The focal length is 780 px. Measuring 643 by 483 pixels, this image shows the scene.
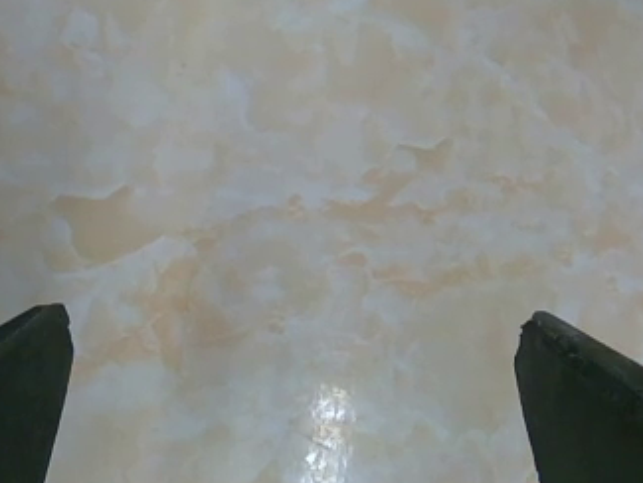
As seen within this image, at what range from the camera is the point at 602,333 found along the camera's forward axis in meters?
0.375

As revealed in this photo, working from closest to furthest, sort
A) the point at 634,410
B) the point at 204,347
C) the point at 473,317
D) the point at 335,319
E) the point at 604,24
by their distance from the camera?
the point at 634,410 < the point at 204,347 < the point at 335,319 < the point at 473,317 < the point at 604,24

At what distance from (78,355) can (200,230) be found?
0.222 feet

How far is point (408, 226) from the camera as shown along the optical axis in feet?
1.129

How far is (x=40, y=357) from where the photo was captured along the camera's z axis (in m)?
0.132

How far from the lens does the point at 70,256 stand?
11.38 inches

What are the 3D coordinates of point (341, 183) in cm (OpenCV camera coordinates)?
(0.8, -2.5, 33.5)

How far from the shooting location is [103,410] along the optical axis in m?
0.286

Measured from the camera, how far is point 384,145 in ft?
1.133

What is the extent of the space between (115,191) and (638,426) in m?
0.238

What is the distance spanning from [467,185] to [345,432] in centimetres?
12.5

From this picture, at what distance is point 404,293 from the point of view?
339 millimetres

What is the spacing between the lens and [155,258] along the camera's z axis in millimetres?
301

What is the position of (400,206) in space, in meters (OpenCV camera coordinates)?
(0.035, -0.015, 0.344)

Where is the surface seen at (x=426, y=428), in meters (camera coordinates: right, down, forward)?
(0.044, 0.080, 0.334)

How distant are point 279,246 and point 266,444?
8.0 cm

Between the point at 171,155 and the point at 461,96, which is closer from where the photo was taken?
the point at 171,155

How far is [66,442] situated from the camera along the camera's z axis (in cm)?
28.0

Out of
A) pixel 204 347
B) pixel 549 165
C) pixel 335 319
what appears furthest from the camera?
pixel 549 165

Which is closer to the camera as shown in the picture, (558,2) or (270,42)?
(270,42)

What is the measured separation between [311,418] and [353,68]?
0.502ft

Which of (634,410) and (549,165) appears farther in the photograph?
(549,165)

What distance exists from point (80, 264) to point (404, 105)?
6.28 inches
